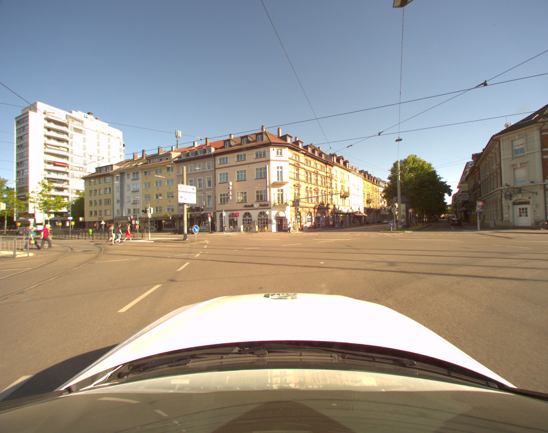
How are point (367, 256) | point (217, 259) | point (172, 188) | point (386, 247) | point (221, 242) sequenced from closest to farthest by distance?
1. point (367, 256)
2. point (217, 259)
3. point (386, 247)
4. point (221, 242)
5. point (172, 188)

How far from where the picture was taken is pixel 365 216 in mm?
67138

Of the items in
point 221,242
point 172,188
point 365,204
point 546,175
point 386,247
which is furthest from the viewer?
point 365,204

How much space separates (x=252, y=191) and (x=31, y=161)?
7928 centimetres

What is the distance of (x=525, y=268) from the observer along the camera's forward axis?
5.61 meters

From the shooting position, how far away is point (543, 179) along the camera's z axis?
2167 cm

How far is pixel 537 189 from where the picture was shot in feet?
72.1

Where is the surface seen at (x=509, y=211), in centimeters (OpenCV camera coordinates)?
(2735, -47, 2422)

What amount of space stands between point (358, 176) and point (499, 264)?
6049cm

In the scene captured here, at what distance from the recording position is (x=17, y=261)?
9.25m

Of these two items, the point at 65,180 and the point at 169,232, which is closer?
the point at 169,232

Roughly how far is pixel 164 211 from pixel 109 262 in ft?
128

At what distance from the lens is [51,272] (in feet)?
22.1

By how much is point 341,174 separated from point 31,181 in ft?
309

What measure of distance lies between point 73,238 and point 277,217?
86.6 ft

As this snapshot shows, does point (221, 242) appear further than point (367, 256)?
Yes

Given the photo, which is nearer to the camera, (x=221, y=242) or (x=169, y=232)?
(x=221, y=242)

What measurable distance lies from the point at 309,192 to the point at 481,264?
34477 millimetres

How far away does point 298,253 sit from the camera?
9.11 m

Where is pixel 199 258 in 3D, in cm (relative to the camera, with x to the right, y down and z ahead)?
(-329, 181, 864)

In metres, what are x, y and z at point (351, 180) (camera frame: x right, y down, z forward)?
(20.87, -9.66, 57.95)

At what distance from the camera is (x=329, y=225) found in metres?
46.0

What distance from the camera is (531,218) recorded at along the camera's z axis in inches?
891
